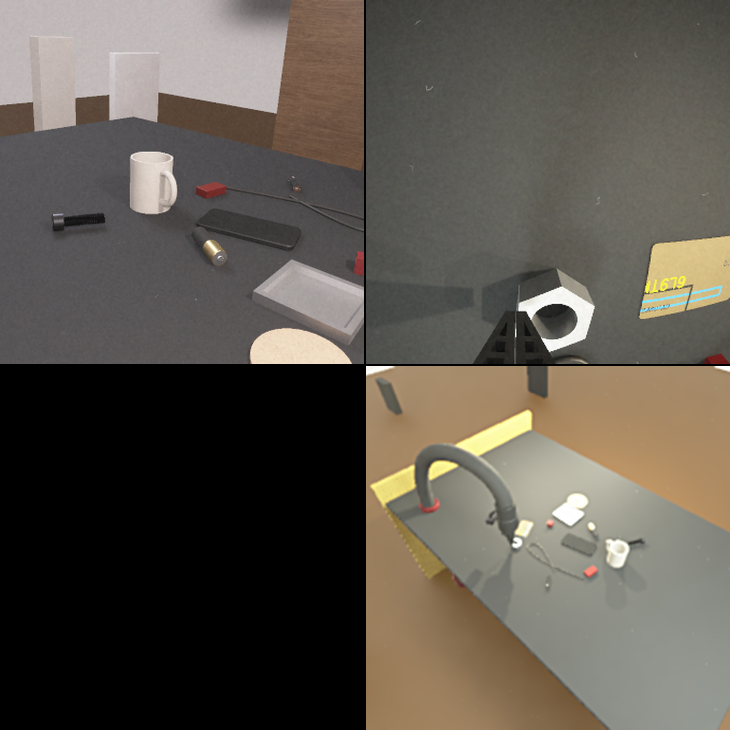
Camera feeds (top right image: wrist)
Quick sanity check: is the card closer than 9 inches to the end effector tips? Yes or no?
Yes
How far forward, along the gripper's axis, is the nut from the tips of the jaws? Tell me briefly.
About 0.3 inches, forward only.
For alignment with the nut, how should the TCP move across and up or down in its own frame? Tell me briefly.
Jog 0.8 inches right and 0.4 inches up.
